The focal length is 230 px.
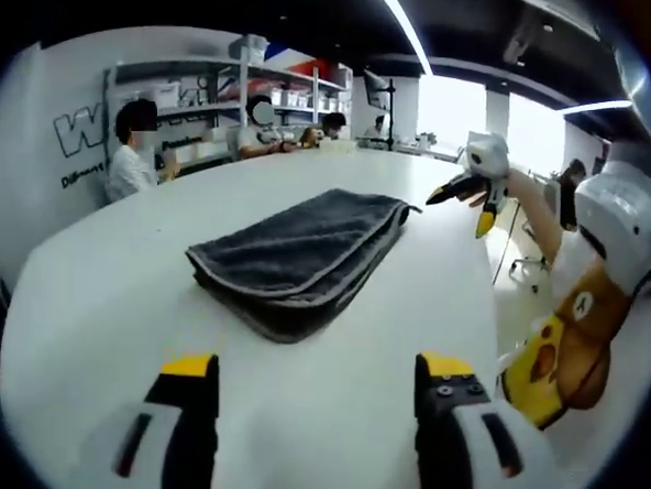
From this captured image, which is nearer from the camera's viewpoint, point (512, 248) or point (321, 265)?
point (321, 265)

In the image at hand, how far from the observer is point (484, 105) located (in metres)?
3.803

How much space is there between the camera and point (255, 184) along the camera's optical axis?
0.691m

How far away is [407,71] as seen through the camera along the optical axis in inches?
169.39

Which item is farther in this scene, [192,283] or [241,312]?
[192,283]

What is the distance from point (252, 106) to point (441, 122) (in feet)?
15.974

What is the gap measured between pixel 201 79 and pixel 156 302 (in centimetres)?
313.7

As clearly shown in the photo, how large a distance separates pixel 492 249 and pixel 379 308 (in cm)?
248.7

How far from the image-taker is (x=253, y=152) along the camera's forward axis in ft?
5.111

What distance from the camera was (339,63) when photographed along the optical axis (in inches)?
159.77

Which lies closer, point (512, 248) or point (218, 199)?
point (218, 199)

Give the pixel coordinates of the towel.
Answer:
[296, 257]

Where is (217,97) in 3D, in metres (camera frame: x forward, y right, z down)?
(2.319, -1.403, -1.911)

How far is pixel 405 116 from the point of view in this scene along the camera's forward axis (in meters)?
4.928

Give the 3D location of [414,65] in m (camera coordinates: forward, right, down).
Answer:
(4.145, 2.173, -4.445)

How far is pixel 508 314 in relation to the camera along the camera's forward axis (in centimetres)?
123.1

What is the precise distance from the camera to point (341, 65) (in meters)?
4.137

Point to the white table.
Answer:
(80, 317)

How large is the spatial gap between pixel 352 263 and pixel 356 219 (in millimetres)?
99
